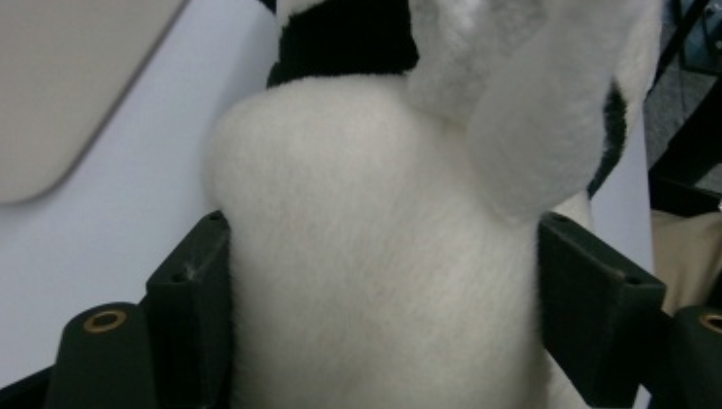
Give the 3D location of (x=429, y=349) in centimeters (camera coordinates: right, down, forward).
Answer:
(1.6, 3.5, 10.3)

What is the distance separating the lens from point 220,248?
3.23 inches

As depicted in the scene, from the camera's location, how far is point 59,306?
20.2cm

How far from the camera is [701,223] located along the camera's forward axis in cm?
36.5

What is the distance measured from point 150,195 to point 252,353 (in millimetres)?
171

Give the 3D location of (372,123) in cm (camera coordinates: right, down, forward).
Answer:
(0.3, -2.1, 10.9)

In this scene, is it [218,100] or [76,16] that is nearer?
[76,16]

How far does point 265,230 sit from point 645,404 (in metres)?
0.200

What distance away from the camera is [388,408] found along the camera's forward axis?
0.344 feet

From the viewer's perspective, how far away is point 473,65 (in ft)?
0.309

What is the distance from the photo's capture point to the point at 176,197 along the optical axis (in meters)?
0.228

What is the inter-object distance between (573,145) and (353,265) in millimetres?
55

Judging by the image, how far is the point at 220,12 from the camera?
281mm

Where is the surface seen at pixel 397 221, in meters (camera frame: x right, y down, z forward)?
(0.009, 0.004, 0.105)

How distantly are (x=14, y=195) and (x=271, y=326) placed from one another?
197 mm

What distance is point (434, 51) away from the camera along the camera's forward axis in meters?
0.097

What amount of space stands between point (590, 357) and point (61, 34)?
0.241m

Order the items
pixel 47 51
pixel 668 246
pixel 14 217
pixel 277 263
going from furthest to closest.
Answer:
pixel 668 246 > pixel 14 217 > pixel 47 51 > pixel 277 263

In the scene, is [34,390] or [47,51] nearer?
[34,390]

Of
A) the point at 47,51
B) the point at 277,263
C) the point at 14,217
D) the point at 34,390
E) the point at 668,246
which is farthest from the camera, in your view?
the point at 668,246

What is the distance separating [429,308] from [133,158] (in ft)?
0.671

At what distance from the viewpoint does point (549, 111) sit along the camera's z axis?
3.24 inches
